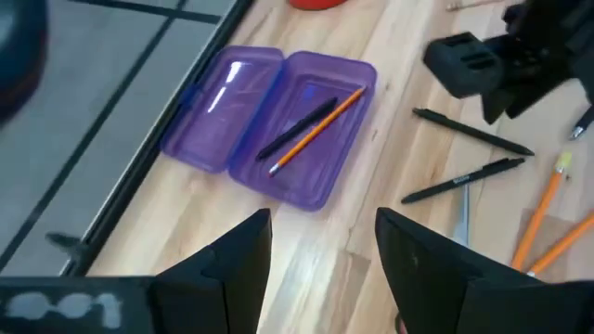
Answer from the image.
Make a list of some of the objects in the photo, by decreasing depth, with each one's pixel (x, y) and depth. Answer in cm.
- purple plastic pencil case: [247, 96], 47.2 cm
- black pen: [323, 110], 42.8 cm
- orange pencil: [290, 154], 41.0 cm
- black pen: [428, 114], 39.0 cm
- black pen: [504, 164], 34.3 cm
- orange pencil: [564, 160], 33.2 cm
- orange pencil: [571, 237], 30.2 cm

